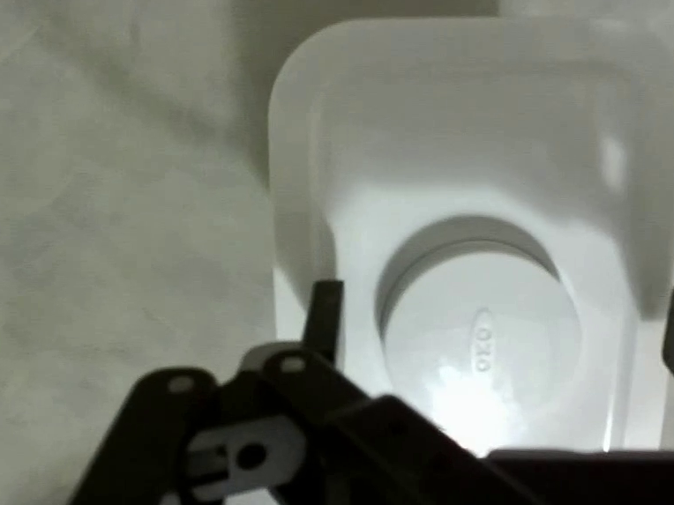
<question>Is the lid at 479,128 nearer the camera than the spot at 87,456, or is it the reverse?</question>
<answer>It looks like the lid at 479,128 is nearer.</answer>
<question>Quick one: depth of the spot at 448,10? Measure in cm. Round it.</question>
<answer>Around 30 centimeters.</answer>
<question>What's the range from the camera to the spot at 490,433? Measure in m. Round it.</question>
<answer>Roughly 0.17 meters from the viewpoint.</answer>
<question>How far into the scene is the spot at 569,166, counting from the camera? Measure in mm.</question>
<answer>Close to 157 millimeters.</answer>
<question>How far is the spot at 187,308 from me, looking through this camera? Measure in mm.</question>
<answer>Somewhere near 350 millimeters.</answer>
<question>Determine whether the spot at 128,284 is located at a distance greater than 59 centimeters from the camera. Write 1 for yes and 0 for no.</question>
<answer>0</answer>
